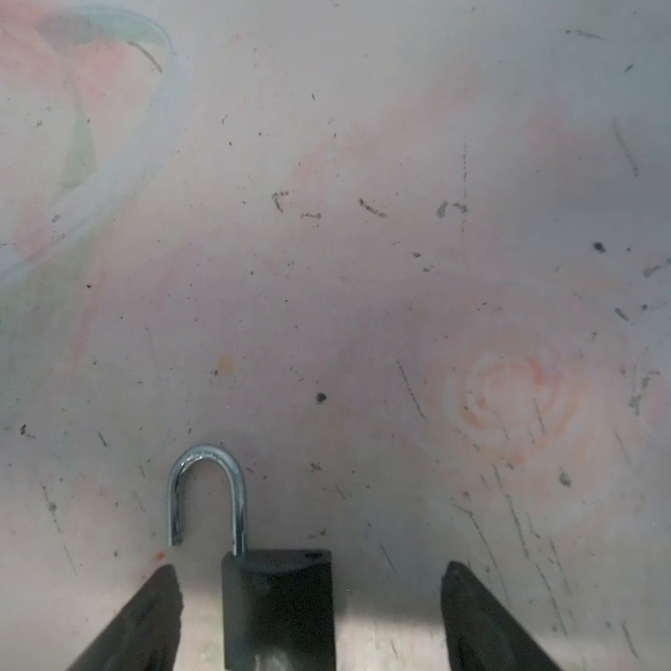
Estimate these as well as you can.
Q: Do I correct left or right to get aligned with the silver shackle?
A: Left.
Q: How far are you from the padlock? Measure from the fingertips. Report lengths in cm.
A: 1.7 centimeters.
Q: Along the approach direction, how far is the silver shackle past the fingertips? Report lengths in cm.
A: 3.7 centimeters.
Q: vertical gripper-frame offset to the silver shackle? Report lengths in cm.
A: 0.7 centimeters up.
